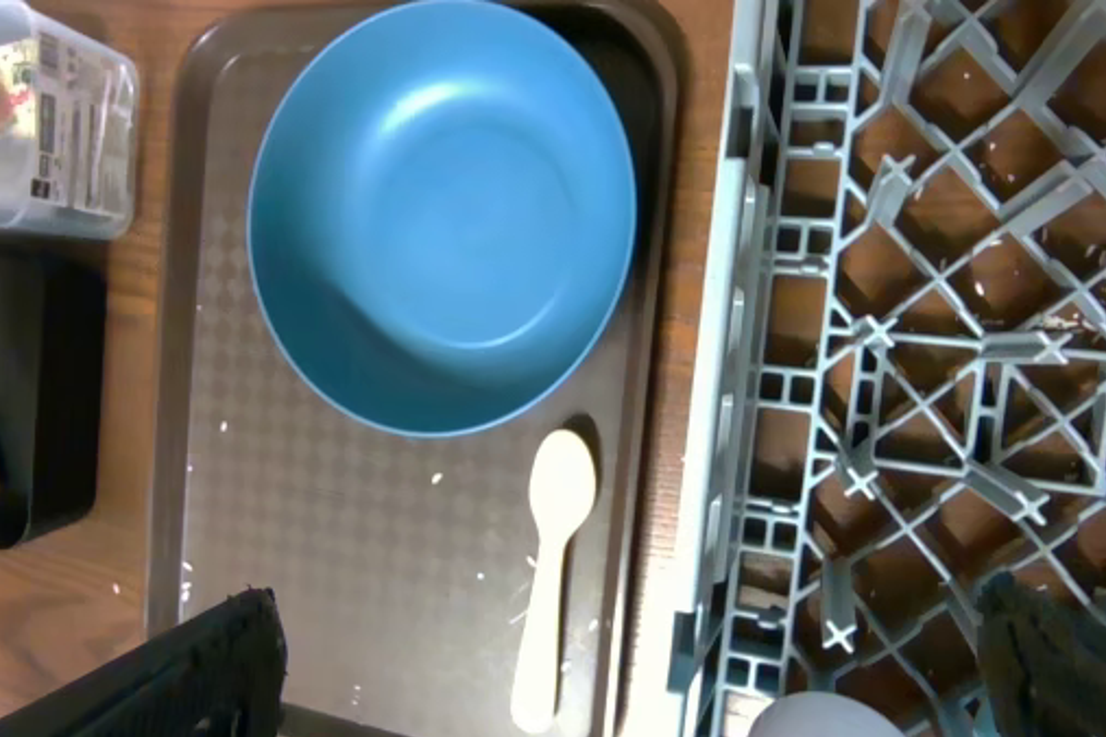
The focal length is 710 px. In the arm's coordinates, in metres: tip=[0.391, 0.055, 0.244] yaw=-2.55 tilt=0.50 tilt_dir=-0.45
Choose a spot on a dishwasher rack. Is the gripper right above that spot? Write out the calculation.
Dishwasher rack: pixel (969, 413)
Spot straight below the gripper: (759, 461)
Offset right in the picture ≈ 0.089 m
Offset up in the picture ≈ 0.025 m
Picture right, in the arm's axes = (cos(yaw), sin(yaw)) = (cos(-2.55), sin(-2.55)) = (-0.830, -0.558)
Picture up, in the arm's axes = (-sin(yaw), cos(yaw)) = (0.558, -0.830)
Move = offset right · picture right + offset up · picture up = 0.089 · (-0.830, -0.558) + 0.025 · (0.558, -0.830) = (-0.060, -0.070) m
Goal = tip + move = (0.391, 0.055) + (-0.060, -0.070) = (0.331, -0.015) m
Distance to move = √((-0.060)² + (-0.070)²) = 0.092 m
Lined up (within 0.02 m)? 0.092 ≥ 0.02, so no
